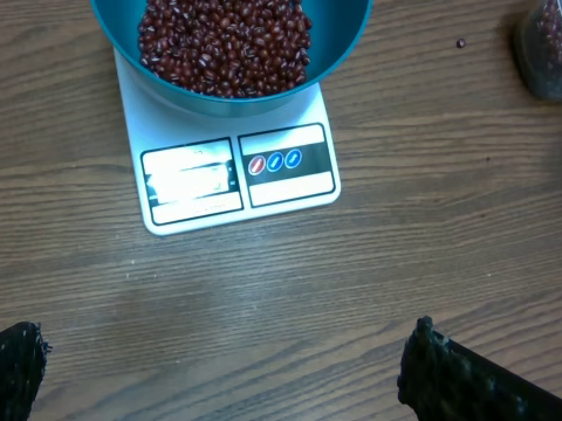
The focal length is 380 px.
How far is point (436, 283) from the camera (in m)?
0.306
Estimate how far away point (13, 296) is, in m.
0.275
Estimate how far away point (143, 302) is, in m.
0.283
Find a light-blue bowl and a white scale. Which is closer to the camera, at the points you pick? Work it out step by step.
Light-blue bowl: at (338, 16), depth: about 25.6 cm
White scale: at (230, 170), depth: about 28.7 cm
Depths: 25.6 < 28.7
Closer to the camera: light-blue bowl
